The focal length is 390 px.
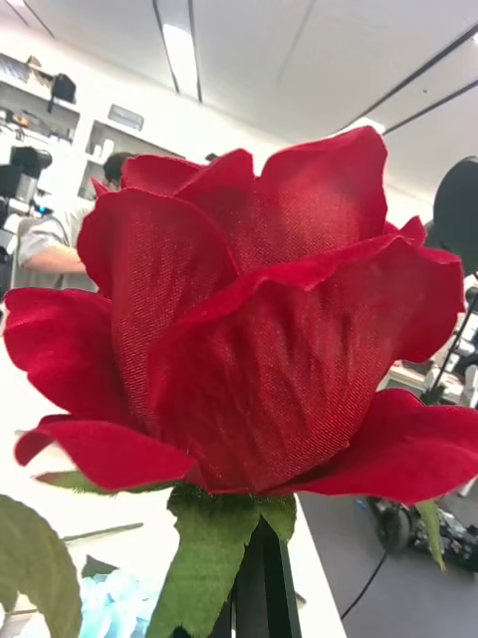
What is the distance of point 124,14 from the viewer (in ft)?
12.21

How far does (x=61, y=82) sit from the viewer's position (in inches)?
183.51

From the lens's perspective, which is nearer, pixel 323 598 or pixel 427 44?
pixel 323 598

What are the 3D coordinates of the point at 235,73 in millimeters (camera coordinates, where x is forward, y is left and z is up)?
(4000, 13, 2543)

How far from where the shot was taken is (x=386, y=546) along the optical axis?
2012 millimetres

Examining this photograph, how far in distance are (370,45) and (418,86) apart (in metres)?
0.56

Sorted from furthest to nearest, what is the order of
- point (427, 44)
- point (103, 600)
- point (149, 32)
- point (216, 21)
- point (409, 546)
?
1. point (149, 32)
2. point (216, 21)
3. point (427, 44)
4. point (409, 546)
5. point (103, 600)

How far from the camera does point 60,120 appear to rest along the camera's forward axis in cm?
478.8

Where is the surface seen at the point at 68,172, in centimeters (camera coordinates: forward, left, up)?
(300.4, 130.4, 113.4)

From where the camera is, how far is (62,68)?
469.6 cm

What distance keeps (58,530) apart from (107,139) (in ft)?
17.34

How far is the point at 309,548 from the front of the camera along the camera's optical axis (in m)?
0.65

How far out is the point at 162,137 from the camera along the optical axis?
499.9cm

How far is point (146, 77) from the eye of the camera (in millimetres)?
4814

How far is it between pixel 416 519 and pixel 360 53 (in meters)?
3.31

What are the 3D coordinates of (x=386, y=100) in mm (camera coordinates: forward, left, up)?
(3472, -1347, 1968)

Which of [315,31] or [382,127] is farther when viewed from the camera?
[382,127]

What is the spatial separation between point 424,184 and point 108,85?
13.542 feet

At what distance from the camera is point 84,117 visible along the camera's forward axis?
4.82 meters

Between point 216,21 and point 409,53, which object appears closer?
point 409,53

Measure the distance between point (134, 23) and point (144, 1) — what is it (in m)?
0.42

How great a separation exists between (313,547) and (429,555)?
76.69 inches

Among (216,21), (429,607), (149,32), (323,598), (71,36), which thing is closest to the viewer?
(323,598)
